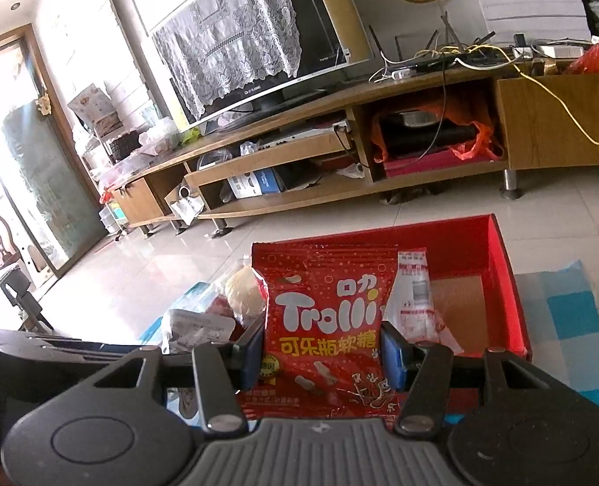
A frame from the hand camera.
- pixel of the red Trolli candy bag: (x=324, y=324)
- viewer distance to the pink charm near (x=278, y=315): No pink charm in this image.
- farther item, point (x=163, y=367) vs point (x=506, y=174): Point (x=506, y=174).
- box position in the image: (x=508, y=298)
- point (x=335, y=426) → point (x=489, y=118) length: 93 cm.
